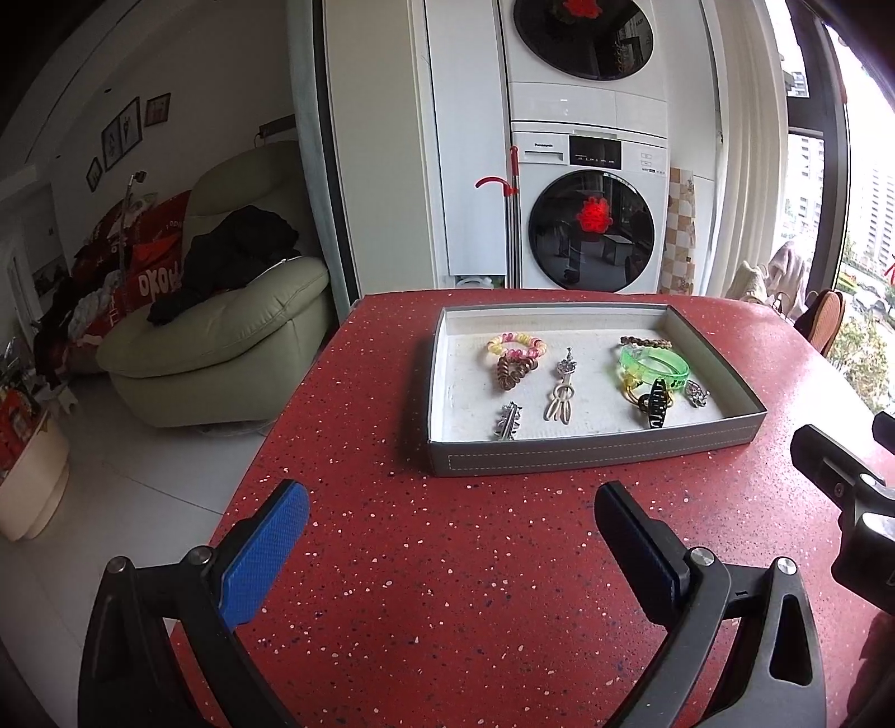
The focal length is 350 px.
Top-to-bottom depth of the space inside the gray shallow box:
3 cm
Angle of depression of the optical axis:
33 deg
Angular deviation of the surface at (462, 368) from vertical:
89 deg
